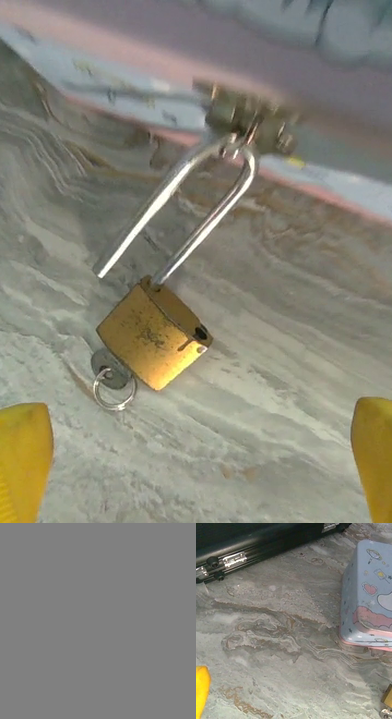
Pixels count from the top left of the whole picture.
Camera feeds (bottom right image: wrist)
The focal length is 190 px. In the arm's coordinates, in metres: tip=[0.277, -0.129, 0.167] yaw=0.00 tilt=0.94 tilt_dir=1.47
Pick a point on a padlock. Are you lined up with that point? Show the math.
Padlock: at (391, 700)
Spot straight below the gripper: (283, 691)
Gap right in the picture ~ 0.131 m
Gap up in the picture ~ -0.010 m
Picture right, in the arm's axes = (cos(yaw), sin(yaw)) = (cos(0.00), sin(0.00)) = (1.000, 0.000)
Picture up, in the arm's axes = (-sin(yaw), cos(yaw)) = (0.000, 1.000)
Move = gap right * picture right + gap up * picture up = 0.131 * (1.000, 0.000) + (-0.010) * (0.000, 1.000) = (0.131, -0.010) m
New position = tip + move = (0.277, -0.129) + (0.131, -0.010) = (0.408, -0.139) m
Length of the move = sqrt(0.131**2 + (-0.010)**2) = 0.131 m
Lined up (within 0.02 m)? 0.131 >= 0.02, so no
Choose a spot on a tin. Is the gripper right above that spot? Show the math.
Tin: at (390, 597)
Spot straight below the gripper: (283, 691)
Gap right in the picture ~ 0.116 m
Gap up in the picture ~ 0.097 m
Picture right, in the arm's axes = (cos(yaw), sin(yaw)) = (cos(0.00), sin(0.00)) = (1.000, 0.000)
Picture up, in the arm's axes = (-sin(yaw), cos(yaw)) = (0.000, 1.000)
Move = gap right * picture right + gap up * picture up = 0.116 * (1.000, 0.000) + 0.097 * (0.000, 1.000) = (0.116, 0.097) m
New position = tip + move = (0.277, -0.129) + (0.116, 0.097) = (0.393, -0.032) m
Length of the move = sqrt(0.116**2 + 0.097**2) = 0.151 m
Lined up (within 0.02 m)? 0.151 >= 0.02, so no
